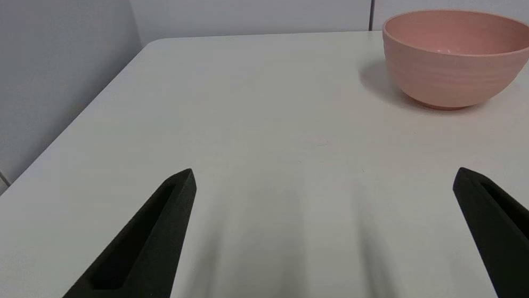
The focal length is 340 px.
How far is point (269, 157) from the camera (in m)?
0.312
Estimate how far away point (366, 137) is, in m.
0.331
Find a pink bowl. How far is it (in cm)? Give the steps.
Position in the image: (458, 56)
Opposite edges: (385, 59), (528, 59)
Size in the image = 528 − 385 = 143 px
Real size ≈ 12.8 cm
Depth = focal length × real size ÷ size in the image = 340 × 12.8 ÷ 143 = 30.4 cm
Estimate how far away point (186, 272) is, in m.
0.220
